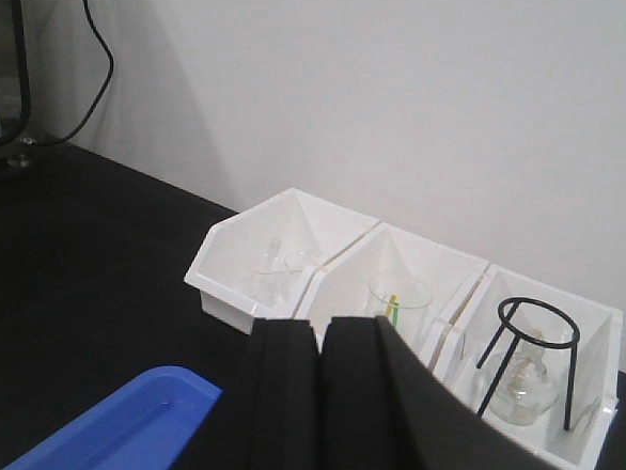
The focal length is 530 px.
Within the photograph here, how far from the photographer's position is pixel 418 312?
599mm

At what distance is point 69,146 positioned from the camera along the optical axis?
3.840ft

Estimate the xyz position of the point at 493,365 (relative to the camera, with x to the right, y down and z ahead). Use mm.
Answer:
(203, 147, 600)

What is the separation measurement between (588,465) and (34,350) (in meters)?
0.578

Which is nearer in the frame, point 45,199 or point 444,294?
point 444,294

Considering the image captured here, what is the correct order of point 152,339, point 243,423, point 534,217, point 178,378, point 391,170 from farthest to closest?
1. point 391,170
2. point 534,217
3. point 152,339
4. point 178,378
5. point 243,423

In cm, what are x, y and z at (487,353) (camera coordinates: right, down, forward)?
(20.8, 14.1, 63.5)

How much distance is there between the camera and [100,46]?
40.14 inches

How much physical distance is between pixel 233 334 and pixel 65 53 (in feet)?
2.491

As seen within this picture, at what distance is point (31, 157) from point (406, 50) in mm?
781

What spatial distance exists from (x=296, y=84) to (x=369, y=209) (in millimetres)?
227

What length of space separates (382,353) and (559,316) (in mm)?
553

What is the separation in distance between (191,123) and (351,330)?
35.68 inches

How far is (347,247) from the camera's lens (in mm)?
684

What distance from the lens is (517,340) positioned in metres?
0.531

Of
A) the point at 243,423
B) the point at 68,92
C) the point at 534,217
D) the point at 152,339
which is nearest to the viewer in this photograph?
the point at 243,423

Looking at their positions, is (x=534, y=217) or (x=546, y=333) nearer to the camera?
(x=546, y=333)

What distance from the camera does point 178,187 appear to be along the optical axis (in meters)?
1.044

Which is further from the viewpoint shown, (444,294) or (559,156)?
(444,294)

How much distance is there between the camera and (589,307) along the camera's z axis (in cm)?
63.4

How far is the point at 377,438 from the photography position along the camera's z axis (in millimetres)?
86

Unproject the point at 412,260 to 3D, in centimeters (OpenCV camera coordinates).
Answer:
(14.0, 3.6, 73.8)

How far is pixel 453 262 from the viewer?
0.708 meters
